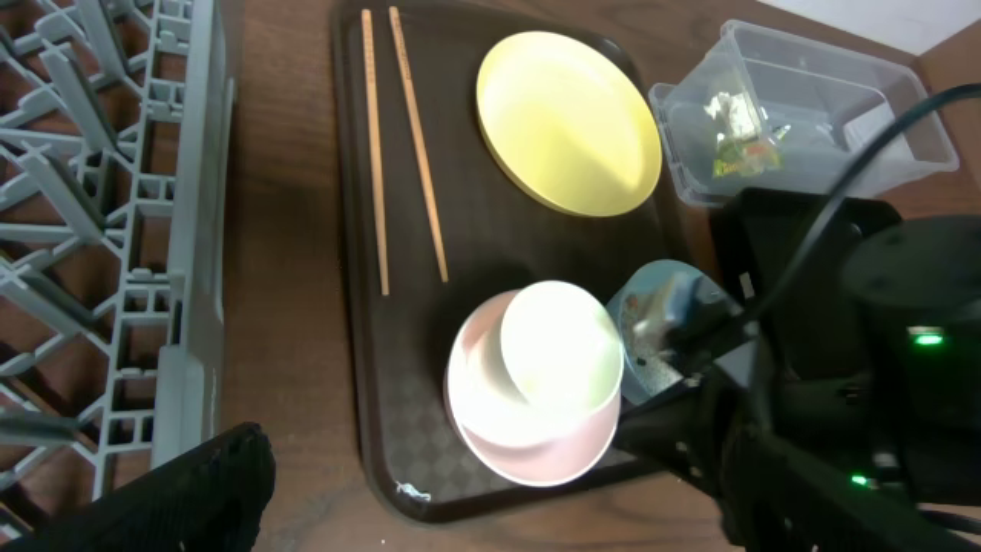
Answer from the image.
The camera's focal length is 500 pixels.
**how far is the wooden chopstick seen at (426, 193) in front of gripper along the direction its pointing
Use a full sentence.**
Measured along the approach axis, the fingertips are short of the wooden chopstick seen at (426, 193) by 28.7 centimetres.

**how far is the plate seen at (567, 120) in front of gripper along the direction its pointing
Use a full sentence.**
Measured along the approach axis, the fingertips are short of the plate seen at (567, 120) by 39.7 centimetres.

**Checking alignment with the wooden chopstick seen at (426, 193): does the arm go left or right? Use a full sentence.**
The lateral correction needed for the wooden chopstick seen at (426, 193) is to the left.

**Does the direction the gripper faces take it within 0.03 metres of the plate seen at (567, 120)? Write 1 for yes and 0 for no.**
0

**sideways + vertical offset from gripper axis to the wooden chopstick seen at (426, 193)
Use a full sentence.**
In the gripper's own frame, pointing the fingers straight at the wooden chopstick seen at (426, 193) calls for a shift of 5.0 centimetres left and 3.5 centimetres down.

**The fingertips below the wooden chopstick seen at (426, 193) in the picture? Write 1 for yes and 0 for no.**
1.

